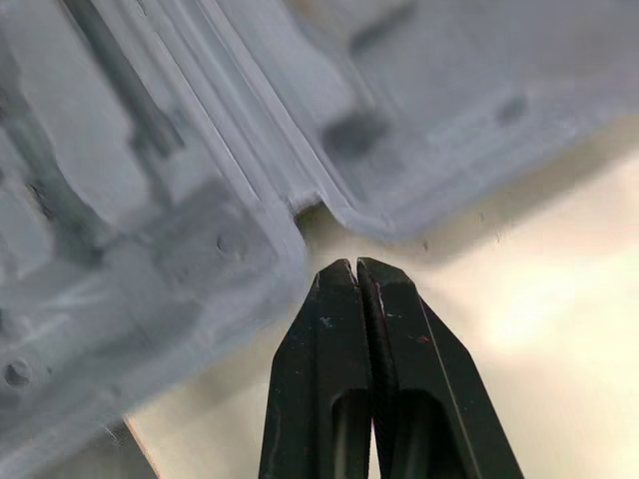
Along the camera's viewing axis, the spot at (114, 165) is 11 cm out.
The z-distance from the camera to the spot at (116, 154) is 11 cm.
The straight-line distance between the spot at (220, 136) and the spot at (386, 237) is 5 cm.
Seen from the camera, the spot at (346, 263) lies at a depth of 9 cm.
The image puts the spot at (386, 237) at a depth of 11 cm.
Along the camera's viewing axis, the spot at (220, 136) is 11 cm out.
